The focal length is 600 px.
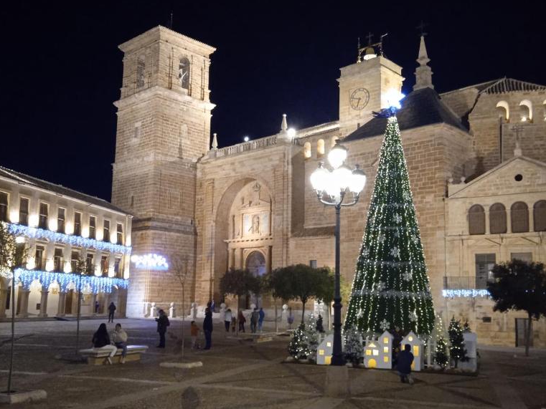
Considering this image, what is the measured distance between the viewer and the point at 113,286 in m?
40.2

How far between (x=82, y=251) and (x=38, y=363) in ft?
86.2

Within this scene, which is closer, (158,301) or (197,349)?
(197,349)

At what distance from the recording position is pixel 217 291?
4310 centimetres

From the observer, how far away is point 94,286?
126ft

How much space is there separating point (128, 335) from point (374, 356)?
42.4 feet

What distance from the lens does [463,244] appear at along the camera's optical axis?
27592 mm

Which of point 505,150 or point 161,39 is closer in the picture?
point 505,150

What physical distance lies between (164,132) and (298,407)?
36.0m

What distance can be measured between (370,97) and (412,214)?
22.9 meters

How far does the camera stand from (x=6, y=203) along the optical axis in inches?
1310

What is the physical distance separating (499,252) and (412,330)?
12.8m

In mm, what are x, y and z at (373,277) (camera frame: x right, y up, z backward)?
(2699, -1968, -16195)

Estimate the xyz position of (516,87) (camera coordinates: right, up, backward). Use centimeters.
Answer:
(1361, 656, -3385)

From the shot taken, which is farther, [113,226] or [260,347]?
[113,226]

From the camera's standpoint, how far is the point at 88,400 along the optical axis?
28.4 ft

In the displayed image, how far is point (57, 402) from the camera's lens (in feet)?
27.5

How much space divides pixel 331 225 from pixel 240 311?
1244 cm

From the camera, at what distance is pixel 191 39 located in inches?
1766

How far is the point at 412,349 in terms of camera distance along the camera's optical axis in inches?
566

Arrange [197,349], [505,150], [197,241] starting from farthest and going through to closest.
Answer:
[197,241] → [505,150] → [197,349]

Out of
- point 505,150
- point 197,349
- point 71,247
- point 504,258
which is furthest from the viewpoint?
point 71,247

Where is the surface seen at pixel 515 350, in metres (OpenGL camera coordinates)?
(9.13, -5.51, -22.67)
